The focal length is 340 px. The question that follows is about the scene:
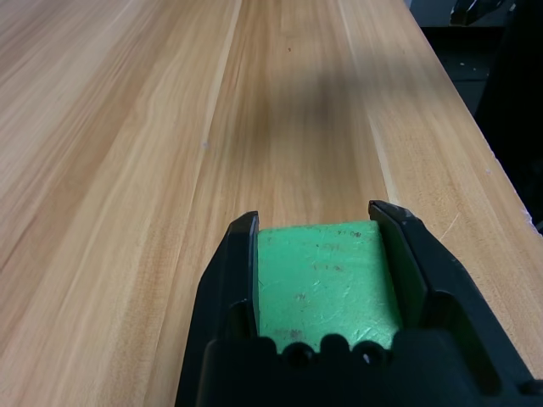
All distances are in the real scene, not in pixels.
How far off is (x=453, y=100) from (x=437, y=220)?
148 millimetres

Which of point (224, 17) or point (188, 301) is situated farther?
point (224, 17)

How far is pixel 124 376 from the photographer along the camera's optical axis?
168 millimetres

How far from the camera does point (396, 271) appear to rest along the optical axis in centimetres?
10.5

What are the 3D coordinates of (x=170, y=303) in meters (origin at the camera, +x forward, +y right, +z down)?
(0.193, -0.058, 0.058)

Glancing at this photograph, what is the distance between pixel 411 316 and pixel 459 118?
0.262 metres

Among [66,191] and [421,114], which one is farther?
[421,114]

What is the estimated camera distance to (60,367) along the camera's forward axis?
171 mm

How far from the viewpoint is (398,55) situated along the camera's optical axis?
1.189ft

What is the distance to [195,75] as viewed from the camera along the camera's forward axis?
1.132ft

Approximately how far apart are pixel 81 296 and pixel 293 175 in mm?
161

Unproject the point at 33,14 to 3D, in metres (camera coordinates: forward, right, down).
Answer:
(0.434, -0.308, -0.245)

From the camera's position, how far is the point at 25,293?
196 mm

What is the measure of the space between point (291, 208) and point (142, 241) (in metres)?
0.102

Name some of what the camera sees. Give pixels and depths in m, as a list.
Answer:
- green block (327, 283): 0.108 m

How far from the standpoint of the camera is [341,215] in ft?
0.757

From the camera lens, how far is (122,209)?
0.774 feet

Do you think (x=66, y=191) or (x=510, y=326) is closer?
(x=510, y=326)
